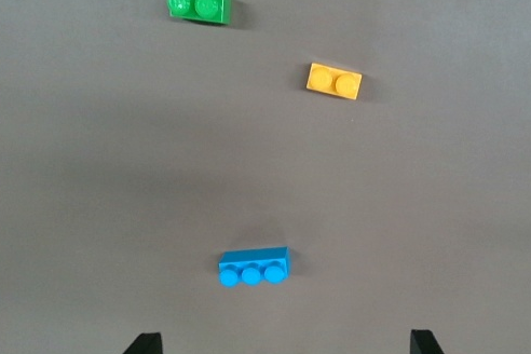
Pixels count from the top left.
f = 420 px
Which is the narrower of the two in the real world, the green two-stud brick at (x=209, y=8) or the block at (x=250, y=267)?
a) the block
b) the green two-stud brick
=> b
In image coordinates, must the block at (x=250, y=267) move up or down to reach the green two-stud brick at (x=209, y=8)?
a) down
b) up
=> b
